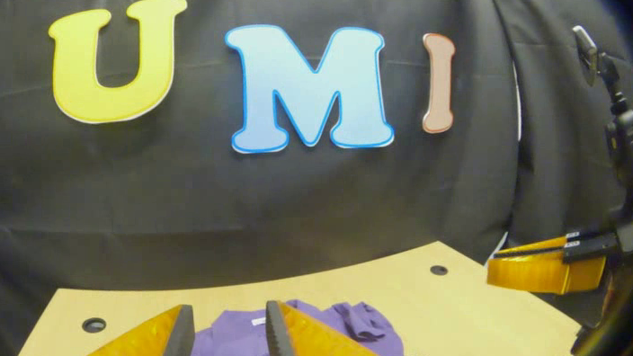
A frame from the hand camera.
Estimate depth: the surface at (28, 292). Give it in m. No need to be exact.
0.48m
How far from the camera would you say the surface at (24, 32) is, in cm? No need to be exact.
37cm
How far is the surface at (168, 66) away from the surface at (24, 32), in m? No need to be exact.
0.49m
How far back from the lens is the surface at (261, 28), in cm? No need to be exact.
58cm
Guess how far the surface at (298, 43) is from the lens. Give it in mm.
641mm
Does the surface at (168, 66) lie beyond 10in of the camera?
yes
